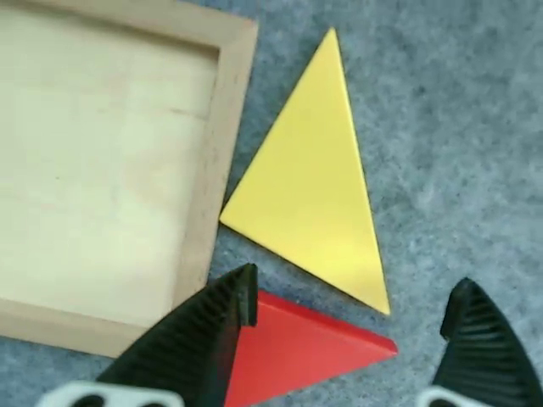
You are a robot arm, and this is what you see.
Estimate, in the real 3D scene, the distance from the point at 262,226 to the red triangle near 297,348. (in cm) Round it. Answer in a sentence. The direct distance between the point at 262,226 and the red triangle near 297,348 works out to 5 centimetres.
I need the actual distance from the point at 276,213 to the point at 415,12, not the on-screen one. (in cm) Round it. Answer in a sentence. The Euclidean distance from the point at 276,213 to the point at 415,12 measures 8 centimetres.
What's the z-distance of the point at 276,213 from the camera in cm? Round it. Answer in a sentence. The camera sees the point at 276,213 at a depth of 13 centimetres.
Can you tell how far the red triangle near 297,348 is from the camera in cm? Round it. Answer in a sentence. The range from the camera to the red triangle near 297,348 is 14 centimetres.
How far is the yellow triangle near 314,178 from me, looking through this camera in cm? Round it. Answer in a sentence. The yellow triangle near 314,178 lies at roughly 12 centimetres from the camera.
Estimate how far from the lens the point at 166,261 is. (in cm) Round it. Tell me briefly. The depth of the point at 166,261 is 14 centimetres.
Give the depth of the point at 298,28 relative to the camera. (in cm) Round it. Tell me briefly. The camera depth at the point at 298,28 is 12 centimetres.
